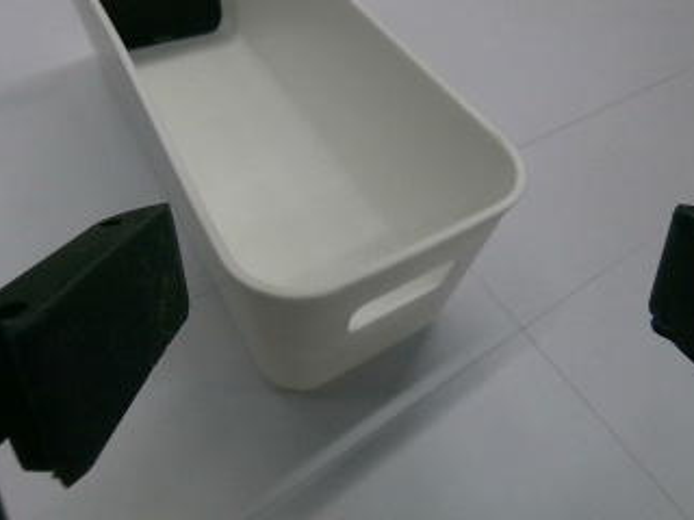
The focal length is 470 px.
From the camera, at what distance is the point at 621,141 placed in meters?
0.30

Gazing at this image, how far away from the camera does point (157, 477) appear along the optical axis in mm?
175

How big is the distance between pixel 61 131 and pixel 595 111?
335 mm

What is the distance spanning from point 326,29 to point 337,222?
0.09 metres

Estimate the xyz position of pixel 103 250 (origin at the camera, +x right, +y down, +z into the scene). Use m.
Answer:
(-0.036, -0.001, 0.072)

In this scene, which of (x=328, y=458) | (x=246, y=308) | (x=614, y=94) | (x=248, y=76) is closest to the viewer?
(x=246, y=308)

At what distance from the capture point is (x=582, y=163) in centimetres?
28.5

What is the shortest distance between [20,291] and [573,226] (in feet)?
0.85

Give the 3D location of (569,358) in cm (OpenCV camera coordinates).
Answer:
(10.4, 4.6, 21.1)

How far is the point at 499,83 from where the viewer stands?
325 millimetres

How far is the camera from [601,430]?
0.19 m

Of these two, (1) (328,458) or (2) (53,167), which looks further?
(2) (53,167)

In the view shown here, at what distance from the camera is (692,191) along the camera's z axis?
27.9 cm

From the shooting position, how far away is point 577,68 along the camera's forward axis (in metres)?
0.34

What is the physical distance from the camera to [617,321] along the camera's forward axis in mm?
223

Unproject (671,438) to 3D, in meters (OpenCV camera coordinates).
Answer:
(0.141, 0.078, 0.192)

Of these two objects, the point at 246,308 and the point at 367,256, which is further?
the point at 367,256

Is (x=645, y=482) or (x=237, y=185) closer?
(x=645, y=482)

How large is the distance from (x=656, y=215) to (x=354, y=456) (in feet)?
0.74

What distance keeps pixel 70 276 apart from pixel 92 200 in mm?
201

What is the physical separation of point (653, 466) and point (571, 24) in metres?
0.35

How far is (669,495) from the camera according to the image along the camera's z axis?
0.18 metres

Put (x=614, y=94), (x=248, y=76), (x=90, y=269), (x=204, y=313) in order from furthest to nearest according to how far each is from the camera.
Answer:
(x=614, y=94), (x=248, y=76), (x=204, y=313), (x=90, y=269)
